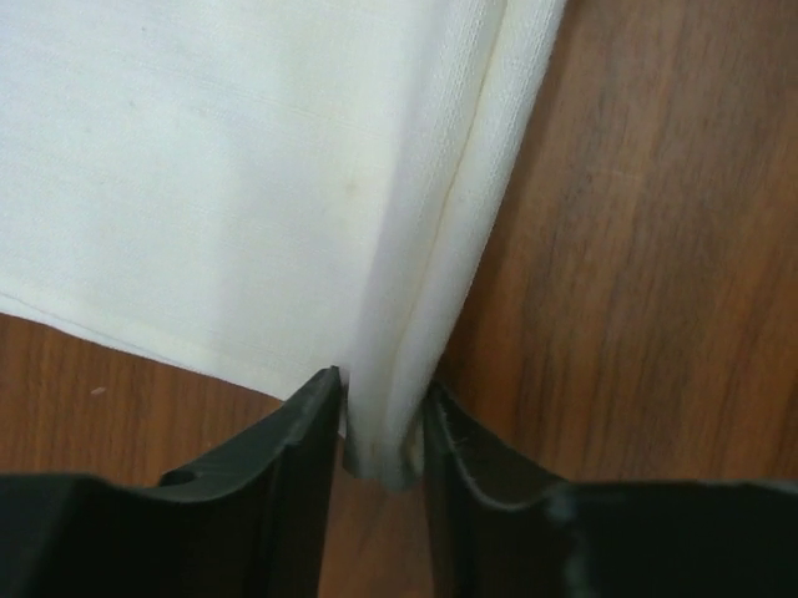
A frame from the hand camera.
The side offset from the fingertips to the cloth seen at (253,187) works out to 0.04 m left.
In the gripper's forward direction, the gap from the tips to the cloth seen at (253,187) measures 0.05 m.
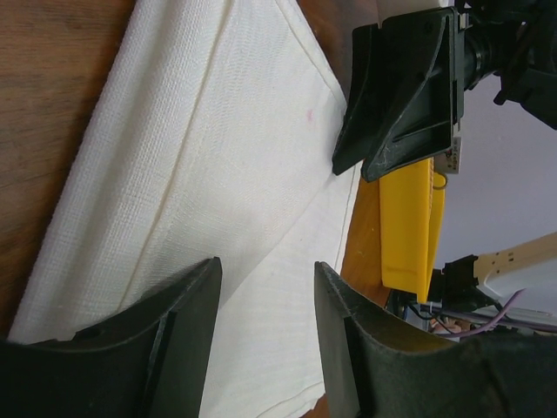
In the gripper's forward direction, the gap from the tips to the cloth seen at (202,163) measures 0.03 m.
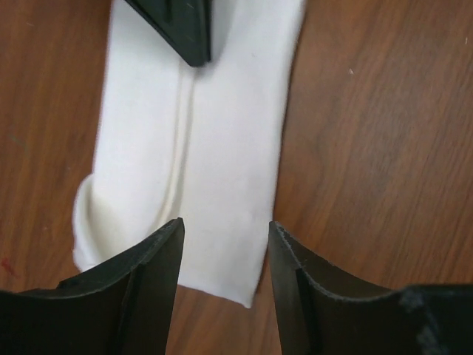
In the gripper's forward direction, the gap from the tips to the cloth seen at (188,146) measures 0.10 m.
